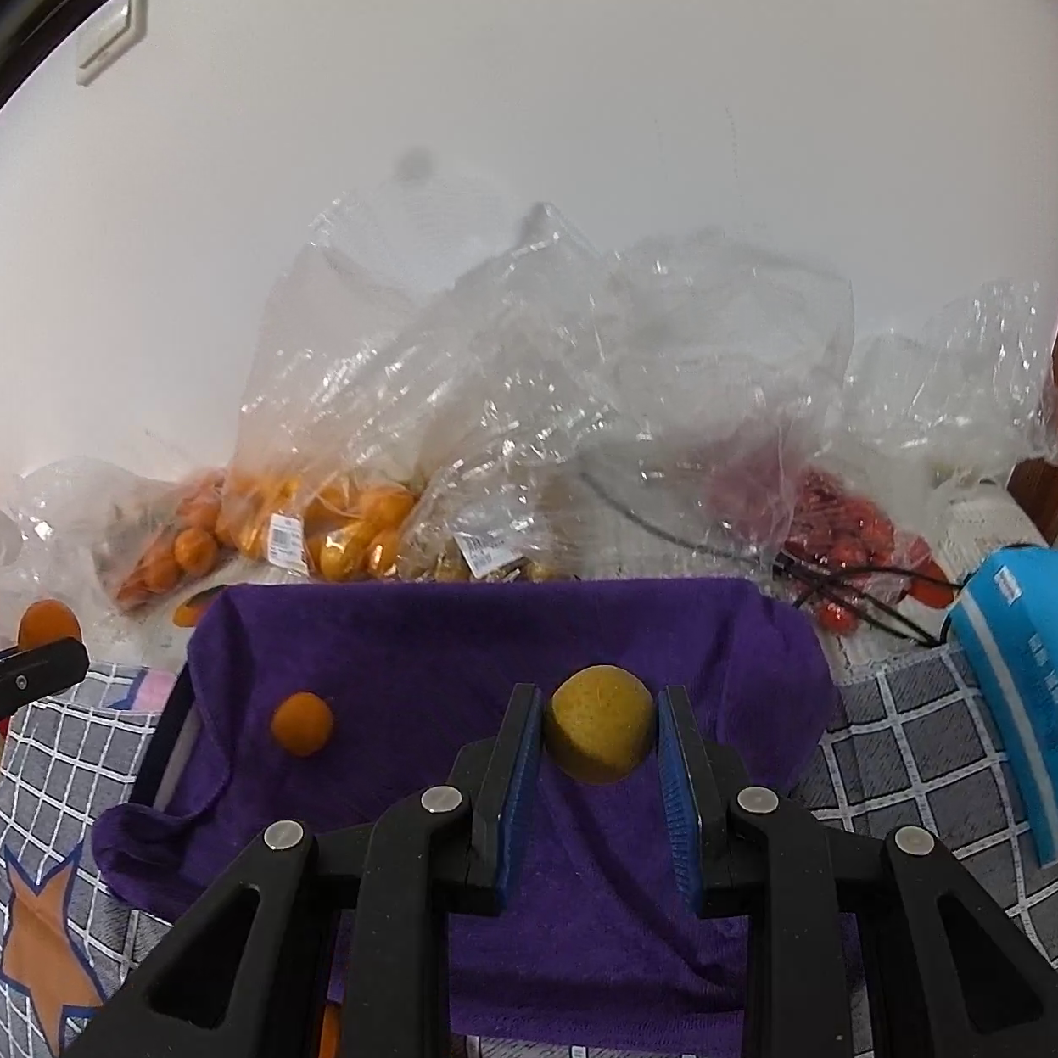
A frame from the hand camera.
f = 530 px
From the camera's view, is the claim 'the yellow-green round fruit seen at (601,716) is not left of the blue tissue pack' mistaken?
[A] yes
[B] no
[A] yes
If someone pokes the right side of the yellow-green round fruit seen at (601,716) from the camera's perspective, does it slide closer or farther with respect to the blue tissue pack?
[A] closer
[B] farther
[B] farther
Suppose a lens blur is added that grows stronger with distance from the camera. Which of the yellow-green round fruit seen at (601,716) or the blue tissue pack would be more blurred?
[A] the yellow-green round fruit
[B] the blue tissue pack
[B] the blue tissue pack
If the two objects were actually the same size, which would look smaller in the image, the blue tissue pack or the yellow-green round fruit seen at (601,716)?
[A] the blue tissue pack
[B] the yellow-green round fruit
[A] the blue tissue pack
